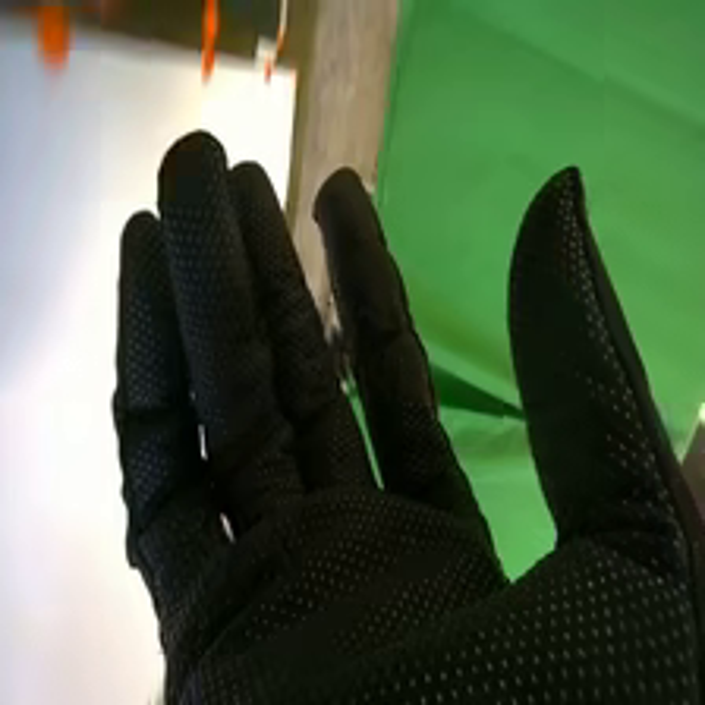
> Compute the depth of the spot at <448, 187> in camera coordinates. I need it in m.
0.868 m
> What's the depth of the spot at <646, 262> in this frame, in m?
0.855 m
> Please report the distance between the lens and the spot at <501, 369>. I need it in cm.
90.5 cm
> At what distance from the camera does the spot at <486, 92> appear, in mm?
830 mm
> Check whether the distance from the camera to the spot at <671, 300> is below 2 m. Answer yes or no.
Yes
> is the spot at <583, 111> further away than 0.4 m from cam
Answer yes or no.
Yes
